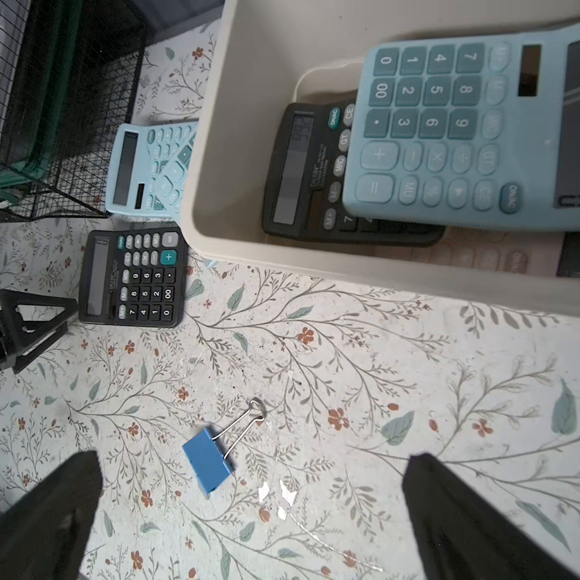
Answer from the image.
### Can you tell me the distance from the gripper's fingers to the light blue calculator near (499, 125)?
230 mm

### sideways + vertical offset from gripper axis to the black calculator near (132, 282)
left by 164 mm; down by 101 mm

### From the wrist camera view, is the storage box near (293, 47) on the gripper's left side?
no

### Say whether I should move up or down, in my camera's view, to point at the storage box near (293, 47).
up

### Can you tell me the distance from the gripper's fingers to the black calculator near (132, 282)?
372 mm

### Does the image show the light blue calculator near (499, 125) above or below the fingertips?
above

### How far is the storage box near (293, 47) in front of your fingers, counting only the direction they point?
278 mm

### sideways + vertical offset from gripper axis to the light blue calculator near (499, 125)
right by 148 mm; up by 80 mm

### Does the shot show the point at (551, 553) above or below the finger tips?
below

